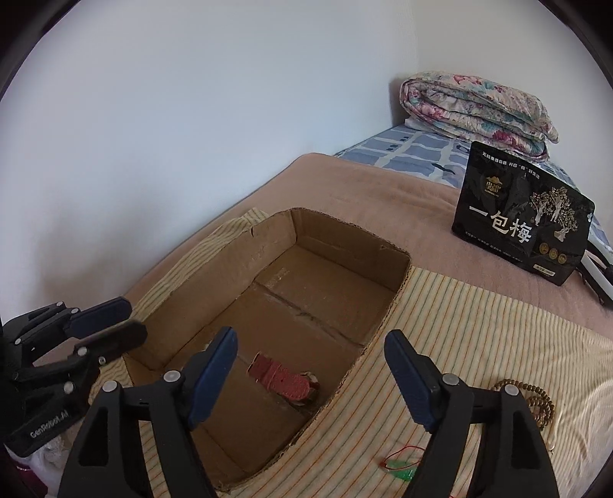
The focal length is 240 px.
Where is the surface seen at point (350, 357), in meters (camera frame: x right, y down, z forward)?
(0.039, 0.086, 0.206)

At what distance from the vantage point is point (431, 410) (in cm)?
6.0

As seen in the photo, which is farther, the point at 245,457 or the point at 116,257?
the point at 116,257

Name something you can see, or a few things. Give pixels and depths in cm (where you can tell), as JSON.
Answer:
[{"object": "brown bead string", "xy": [536, 403]}, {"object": "open cardboard box", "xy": [238, 244], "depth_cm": 25.8}, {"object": "red cord", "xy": [400, 469]}, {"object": "black snack bag", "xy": [520, 233]}, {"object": "red watch strap", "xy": [286, 381]}, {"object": "folded floral quilt", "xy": [474, 107], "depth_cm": 61.4}]

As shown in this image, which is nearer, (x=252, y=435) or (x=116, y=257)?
(x=252, y=435)

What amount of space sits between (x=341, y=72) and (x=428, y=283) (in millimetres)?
649

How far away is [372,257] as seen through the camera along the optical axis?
0.25 meters

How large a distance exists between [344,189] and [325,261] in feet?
0.69

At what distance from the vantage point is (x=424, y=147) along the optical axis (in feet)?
2.17

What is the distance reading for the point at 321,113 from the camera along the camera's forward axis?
1.781ft

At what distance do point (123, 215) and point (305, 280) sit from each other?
0.30m

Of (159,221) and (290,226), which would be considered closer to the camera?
(290,226)

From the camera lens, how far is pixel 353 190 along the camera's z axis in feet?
1.42

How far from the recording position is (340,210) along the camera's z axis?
1.269ft

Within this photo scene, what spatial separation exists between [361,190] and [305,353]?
13.09 inches

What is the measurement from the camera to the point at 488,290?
23.0 centimetres

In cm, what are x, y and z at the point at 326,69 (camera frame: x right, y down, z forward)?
(5.1, -53.6, 47.5)

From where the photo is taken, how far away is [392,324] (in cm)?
22.9
